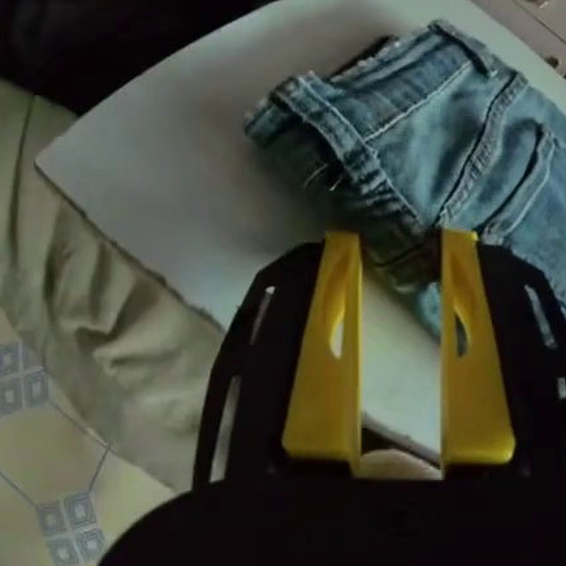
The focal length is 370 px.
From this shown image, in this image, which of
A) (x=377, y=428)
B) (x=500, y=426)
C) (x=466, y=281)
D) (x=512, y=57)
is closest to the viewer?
(x=500, y=426)

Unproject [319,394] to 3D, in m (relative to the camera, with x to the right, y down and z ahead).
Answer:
(0.007, 0.023, 0.075)

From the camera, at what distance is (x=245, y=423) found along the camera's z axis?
0.07 m

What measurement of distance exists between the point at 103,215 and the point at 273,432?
129mm

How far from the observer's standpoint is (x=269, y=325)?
93mm

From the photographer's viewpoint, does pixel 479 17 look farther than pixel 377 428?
Yes

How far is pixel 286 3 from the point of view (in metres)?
0.23

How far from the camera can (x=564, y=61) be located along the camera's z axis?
0.70 m

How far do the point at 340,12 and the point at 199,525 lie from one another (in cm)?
31.3

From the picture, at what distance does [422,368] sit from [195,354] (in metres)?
0.25

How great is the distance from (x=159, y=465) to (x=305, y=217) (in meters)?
0.29

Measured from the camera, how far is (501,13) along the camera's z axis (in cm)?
71.5

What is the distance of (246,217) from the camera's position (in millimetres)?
169

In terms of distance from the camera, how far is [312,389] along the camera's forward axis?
77 millimetres

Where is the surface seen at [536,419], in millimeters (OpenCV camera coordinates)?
(46, 29, 57)

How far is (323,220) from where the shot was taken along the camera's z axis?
17.7 cm

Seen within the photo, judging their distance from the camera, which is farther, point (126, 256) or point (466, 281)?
point (126, 256)

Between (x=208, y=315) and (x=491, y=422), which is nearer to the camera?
(x=491, y=422)

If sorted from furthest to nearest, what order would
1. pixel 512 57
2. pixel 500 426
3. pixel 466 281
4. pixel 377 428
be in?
1. pixel 512 57
2. pixel 377 428
3. pixel 466 281
4. pixel 500 426

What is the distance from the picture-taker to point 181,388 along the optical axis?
0.35m

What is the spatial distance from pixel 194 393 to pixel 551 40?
3.870 feet

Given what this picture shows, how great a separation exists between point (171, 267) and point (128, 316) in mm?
201

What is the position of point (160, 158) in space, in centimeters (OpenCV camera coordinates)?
(-6.2, -5.7, 17.1)
